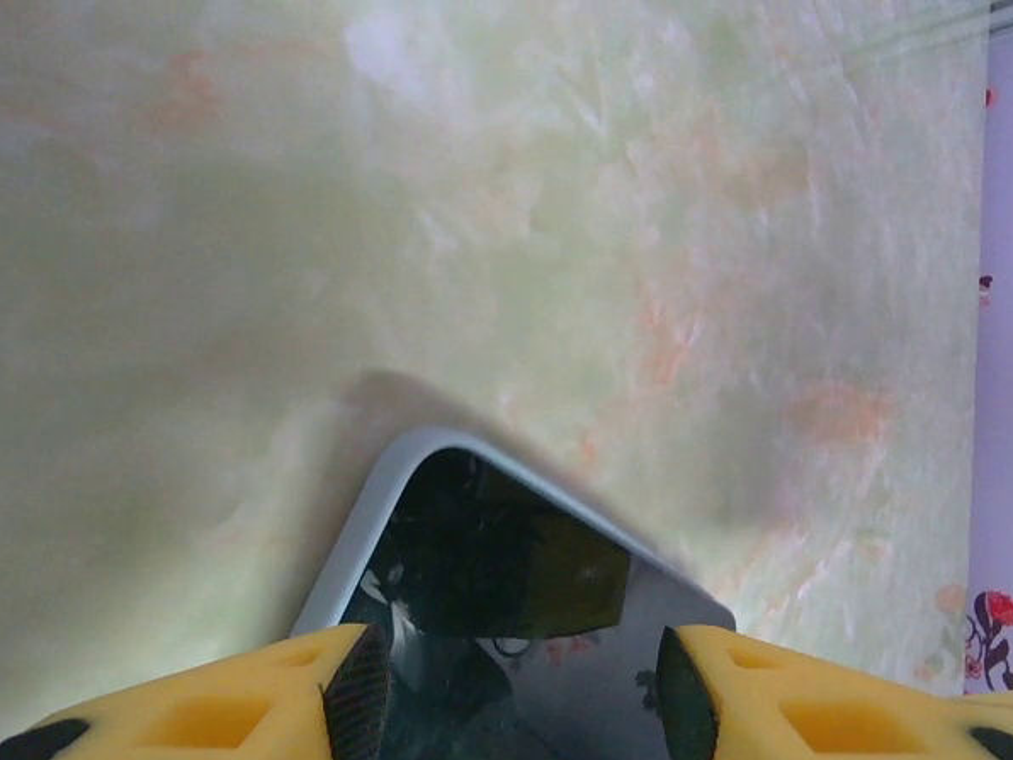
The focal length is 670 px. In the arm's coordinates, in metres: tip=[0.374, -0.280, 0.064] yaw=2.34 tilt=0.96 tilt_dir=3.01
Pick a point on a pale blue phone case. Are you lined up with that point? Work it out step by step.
Pale blue phone case: at (357, 541)
Going straight down, the gripper lands at: (362, 572)
Error right in the picture ≈ 0.000 m
Error up in the picture ≈ 0.006 m
Picture right, in the arm's axes = (cos(yaw), sin(yaw)) = (cos(2.34), sin(2.34)) = (-0.696, 0.718)
Picture up, in the arm's axes = (-sin(yaw), cos(yaw)) = (-0.718, -0.696)
Move = error right * picture right + error up * picture up = 0.000 * (-0.696, 0.718) + 0.006 * (-0.718, -0.696) = (-0.004, -0.004) m
New position = tip + move = (0.374, -0.280) + (-0.004, -0.004) = (0.370, -0.284) m
Distance to move = sqrt((-0.004)^2 + (-0.004)^2) = 0.006 m
Lined up (within 0.02 m)? 0.006 < 0.02, so yes
